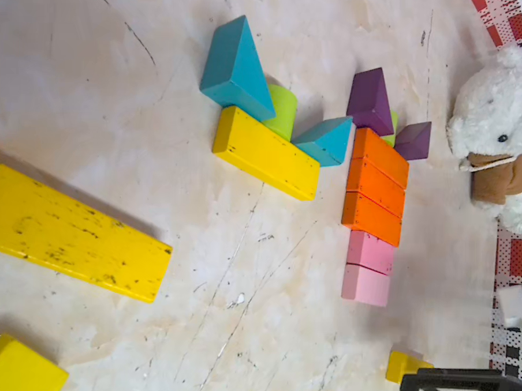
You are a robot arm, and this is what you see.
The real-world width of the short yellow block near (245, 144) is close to 0.03 meters.
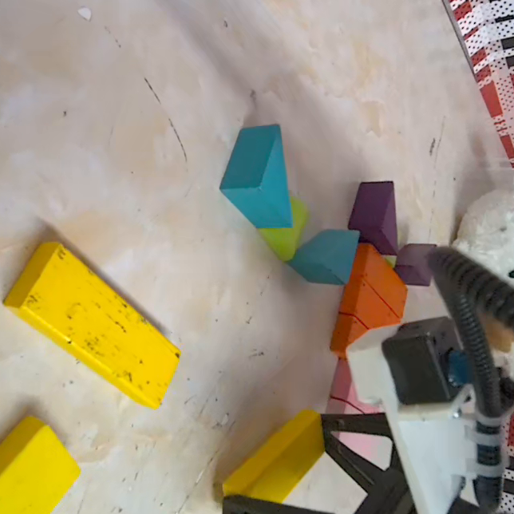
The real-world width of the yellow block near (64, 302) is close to 0.03 meters.
